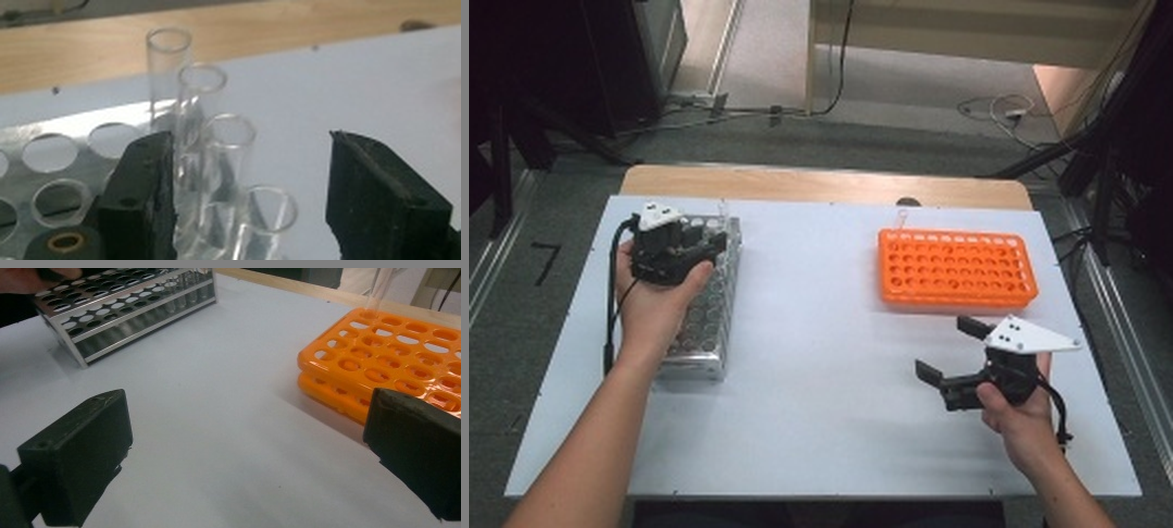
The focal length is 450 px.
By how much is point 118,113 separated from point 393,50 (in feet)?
0.918

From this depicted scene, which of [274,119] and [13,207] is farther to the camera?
[274,119]

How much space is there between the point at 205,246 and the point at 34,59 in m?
0.253

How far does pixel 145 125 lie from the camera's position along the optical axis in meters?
0.175

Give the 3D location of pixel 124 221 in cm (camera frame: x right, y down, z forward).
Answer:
(-1.8, 1.5, 7.4)

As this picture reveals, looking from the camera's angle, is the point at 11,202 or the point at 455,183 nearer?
the point at 11,202

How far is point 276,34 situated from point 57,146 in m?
0.286

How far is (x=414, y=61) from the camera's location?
38.0 centimetres

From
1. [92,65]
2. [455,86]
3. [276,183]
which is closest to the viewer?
[276,183]

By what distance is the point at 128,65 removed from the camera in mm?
347

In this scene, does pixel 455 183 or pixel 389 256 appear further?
pixel 455 183

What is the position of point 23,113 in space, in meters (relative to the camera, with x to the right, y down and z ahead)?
(-0.124, -0.010, 0.266)

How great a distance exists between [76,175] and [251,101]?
0.175 metres

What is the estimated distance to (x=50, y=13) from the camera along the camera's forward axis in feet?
5.000

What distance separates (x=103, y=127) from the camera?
17.1 cm

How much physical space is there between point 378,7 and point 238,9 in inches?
5.98

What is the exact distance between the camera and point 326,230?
246 mm

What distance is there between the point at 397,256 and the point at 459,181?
243 mm

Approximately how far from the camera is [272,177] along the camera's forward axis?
26.5 cm

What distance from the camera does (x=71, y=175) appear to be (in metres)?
0.152

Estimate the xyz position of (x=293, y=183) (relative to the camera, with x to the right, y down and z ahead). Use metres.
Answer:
(0.036, 0.032, 0.265)

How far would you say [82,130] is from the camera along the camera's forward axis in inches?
6.62

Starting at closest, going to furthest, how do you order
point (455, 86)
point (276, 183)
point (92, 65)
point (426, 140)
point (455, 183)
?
point (276, 183) → point (455, 183) → point (426, 140) → point (92, 65) → point (455, 86)
